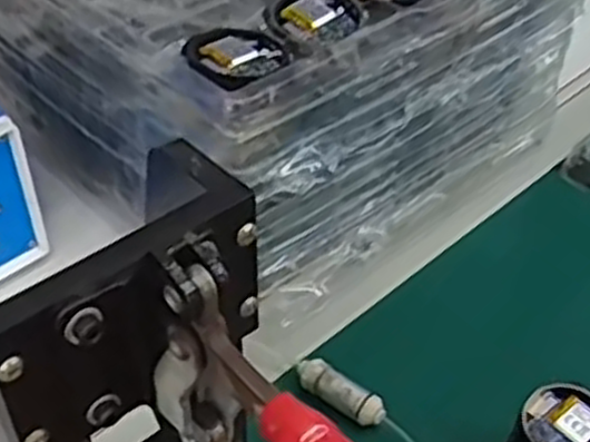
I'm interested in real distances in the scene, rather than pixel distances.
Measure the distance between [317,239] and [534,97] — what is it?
204mm

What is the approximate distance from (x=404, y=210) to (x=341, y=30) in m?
0.144

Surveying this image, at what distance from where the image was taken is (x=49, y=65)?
1.738 ft

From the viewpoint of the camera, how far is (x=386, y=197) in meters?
0.547

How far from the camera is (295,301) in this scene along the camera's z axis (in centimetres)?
51.7

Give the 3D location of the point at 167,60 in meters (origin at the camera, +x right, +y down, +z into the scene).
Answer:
(-0.062, -0.077, 0.437)

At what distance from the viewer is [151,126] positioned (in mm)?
468

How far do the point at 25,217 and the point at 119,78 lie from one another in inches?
4.56

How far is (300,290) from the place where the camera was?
0.517 m

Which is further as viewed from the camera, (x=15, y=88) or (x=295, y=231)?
(x=15, y=88)

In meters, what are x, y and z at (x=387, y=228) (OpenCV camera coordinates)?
(0.059, 0.005, 0.562)

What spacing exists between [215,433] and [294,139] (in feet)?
0.738

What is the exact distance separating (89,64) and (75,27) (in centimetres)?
2.0

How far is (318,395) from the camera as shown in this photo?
491 millimetres

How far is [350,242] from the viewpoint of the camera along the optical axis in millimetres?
546

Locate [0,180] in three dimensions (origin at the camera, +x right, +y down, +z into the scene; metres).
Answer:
(-0.168, -0.022, 0.510)

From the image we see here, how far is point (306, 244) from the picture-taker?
0.511 meters

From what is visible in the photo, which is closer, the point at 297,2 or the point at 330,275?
the point at 297,2

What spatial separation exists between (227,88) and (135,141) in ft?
0.292

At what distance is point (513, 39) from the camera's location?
0.554 m
